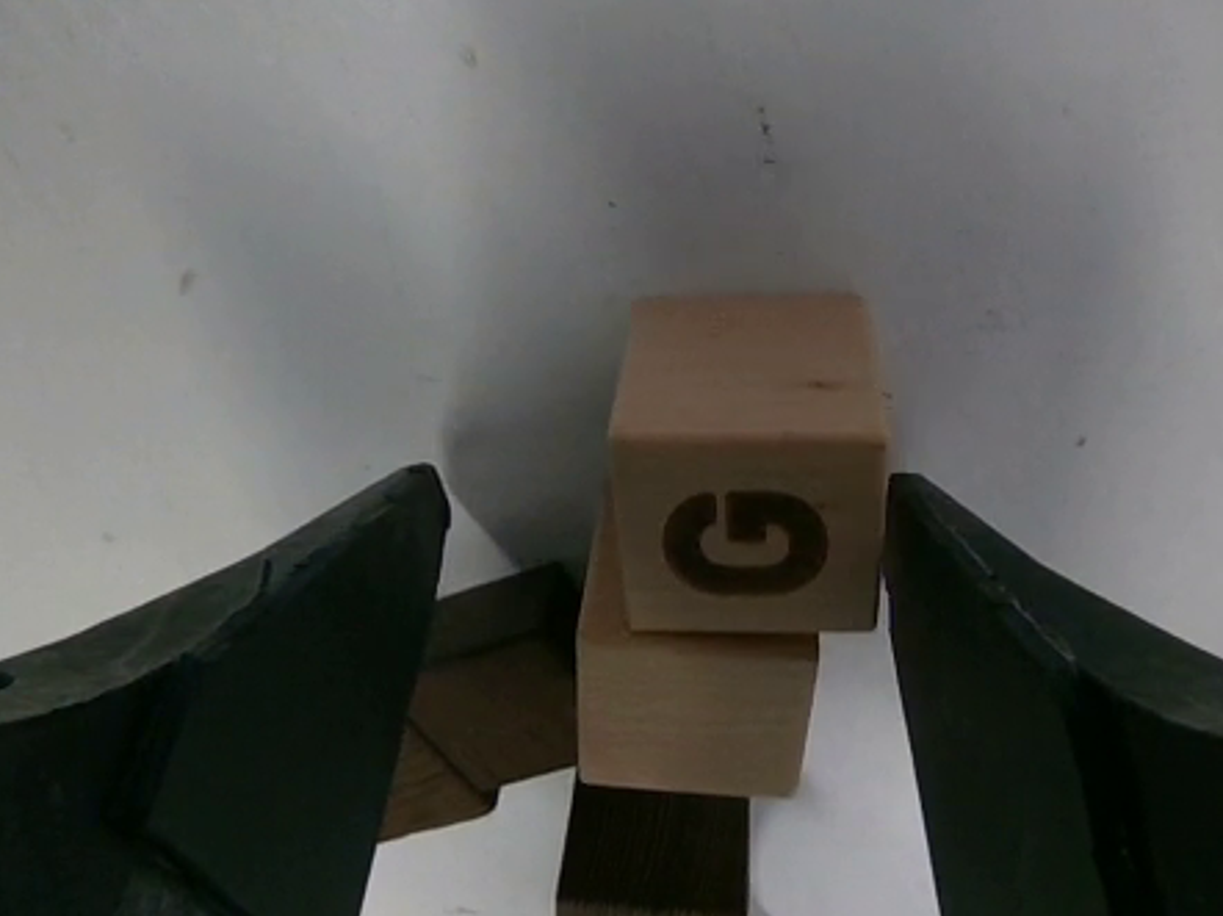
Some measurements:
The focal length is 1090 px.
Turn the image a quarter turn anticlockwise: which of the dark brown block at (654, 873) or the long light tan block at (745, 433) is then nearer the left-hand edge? the long light tan block
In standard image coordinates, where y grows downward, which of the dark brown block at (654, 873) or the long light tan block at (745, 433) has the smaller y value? the long light tan block
